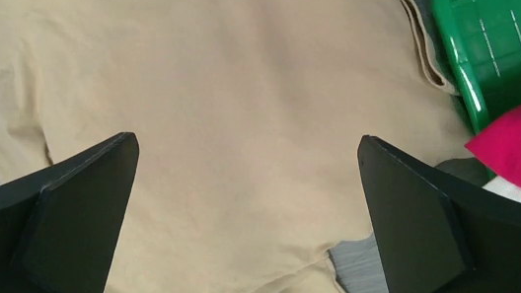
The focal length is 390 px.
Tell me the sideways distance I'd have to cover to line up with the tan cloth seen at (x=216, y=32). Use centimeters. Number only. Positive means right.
-3.3
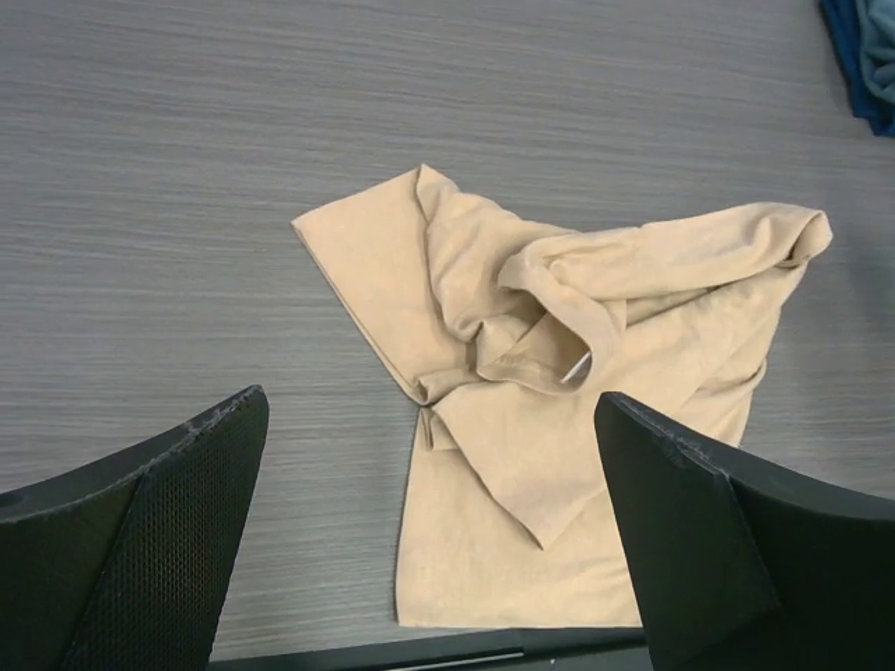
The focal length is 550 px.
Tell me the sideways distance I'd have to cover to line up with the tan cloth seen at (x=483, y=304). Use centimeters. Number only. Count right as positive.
3.1
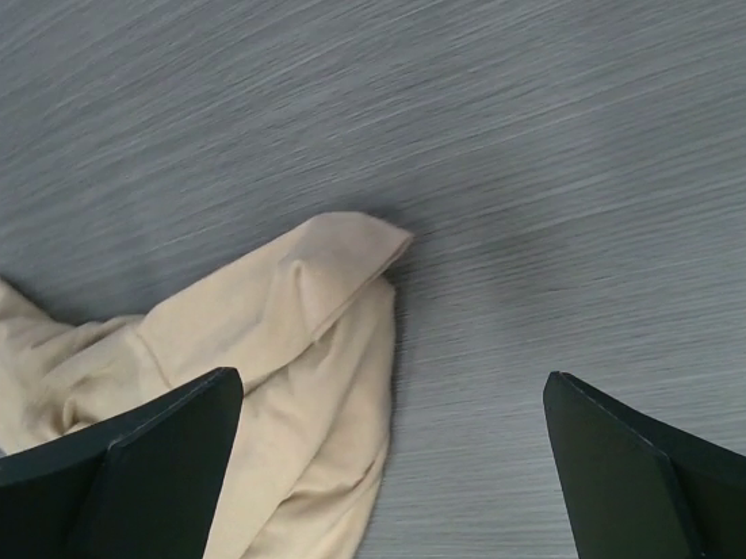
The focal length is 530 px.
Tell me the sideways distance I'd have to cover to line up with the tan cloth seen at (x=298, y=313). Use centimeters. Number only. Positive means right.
-4.4
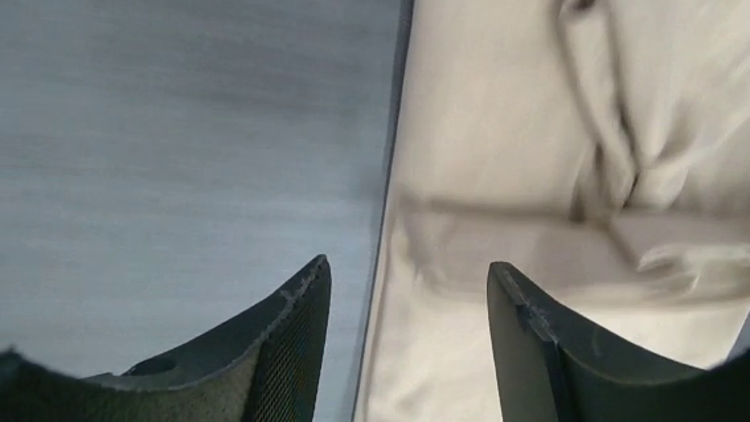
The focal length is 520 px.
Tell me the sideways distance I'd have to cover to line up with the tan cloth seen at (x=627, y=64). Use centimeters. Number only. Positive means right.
8.0
